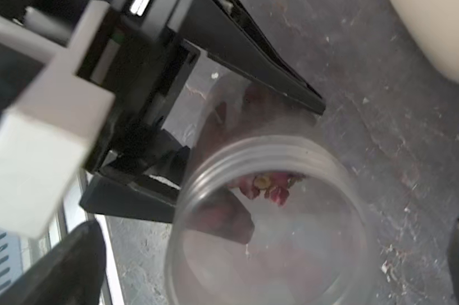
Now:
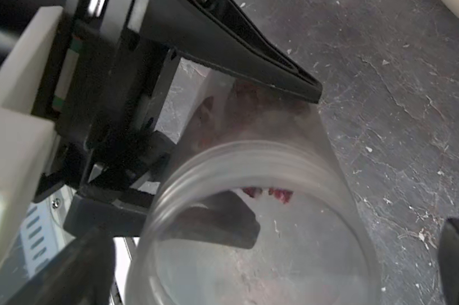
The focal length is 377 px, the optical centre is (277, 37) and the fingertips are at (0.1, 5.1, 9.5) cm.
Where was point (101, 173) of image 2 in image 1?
[116, 158]
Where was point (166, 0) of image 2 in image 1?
[204, 7]
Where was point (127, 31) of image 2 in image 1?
[166, 29]
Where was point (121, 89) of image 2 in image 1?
[146, 82]
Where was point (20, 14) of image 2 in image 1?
[65, 4]
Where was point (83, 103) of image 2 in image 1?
[120, 88]
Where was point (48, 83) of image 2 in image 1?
[86, 68]
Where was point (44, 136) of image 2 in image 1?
[108, 104]
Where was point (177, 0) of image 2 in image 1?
[213, 8]
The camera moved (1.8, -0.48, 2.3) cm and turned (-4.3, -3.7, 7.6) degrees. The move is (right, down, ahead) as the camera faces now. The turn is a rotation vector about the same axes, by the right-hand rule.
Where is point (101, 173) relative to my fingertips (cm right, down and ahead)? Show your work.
Same point in image 1: (116, 158)
Lens distortion: small
Corrected for the turn = (116, 158) rotated by (4.3, 3.7, -7.6) degrees = (162, 143)
Parallax in x = 162 - 101 = 61 px
Pixels from centre = 162 - 277 = -115 px
Depth = (focal length · move right - pixels from centre · move ahead) / parallax = (377 · 1.8 - (-115) · 2.3) / 61 = (678.6 - (-264.5)) / 61 = 943.1 / 61 = 15.5 cm
Right of the camera ≈ -7.2 cm
Down from the camera ≈ 5.3 cm
From the fingertips = (right, down, depth) - fingertips = (-7.2, 5.3, 15.5) - (0.1, 5.1, 9.5) = (-7.3, 0.2, 6.0) cm
Between the fingers? no
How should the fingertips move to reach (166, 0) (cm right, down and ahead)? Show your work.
Same point in image 1: (204, 7)
Lens distortion: small
Corrected for the turn = (204, 7) rotated by (4.3, 3.7, -7.6) degrees = (223, -13)
Parallax in x = 223 - 166 = 57 px
Pixels from centre = 223 - 277 = -54 px
Depth = (focal length · move right - pixels from centre · move ahead) / parallax = (377 · 1.8 - (-54) · 2.3) / 57 = (678.6 - (-124.2)) / 57 = 802.8 / 57 = 14.1 cm
Right of the camera = (x - centre x) · depth / focal length = (166 - 277) · 14.1 / 377 = -4.2 cm
Down from the camera = (y - centre y) · depth / focal length = (0 - 37) · 14.1 / 377 = -1.4 cm
From the fingertips = (right, down, depth) - fingertips = (-4.2, -1.4, 14.1) - (0.1, 5.1, 9.5) = (-4.3, -6.5, 4.6) cm
Between the fingers? no
